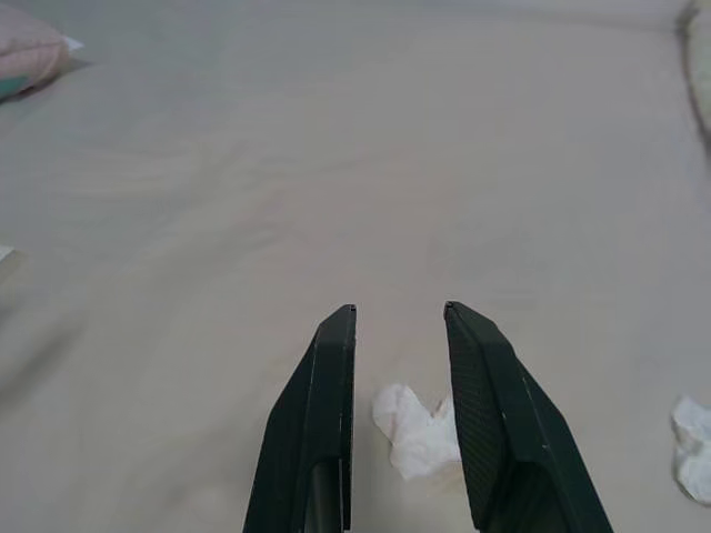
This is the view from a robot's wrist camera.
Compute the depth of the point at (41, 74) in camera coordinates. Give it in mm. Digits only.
582
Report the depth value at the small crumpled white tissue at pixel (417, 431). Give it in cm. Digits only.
27.3
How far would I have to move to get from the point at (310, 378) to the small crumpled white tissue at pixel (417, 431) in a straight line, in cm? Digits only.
21.6
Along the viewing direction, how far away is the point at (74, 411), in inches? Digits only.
11.9
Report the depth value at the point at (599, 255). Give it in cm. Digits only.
38.0
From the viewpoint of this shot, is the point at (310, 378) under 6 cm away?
no
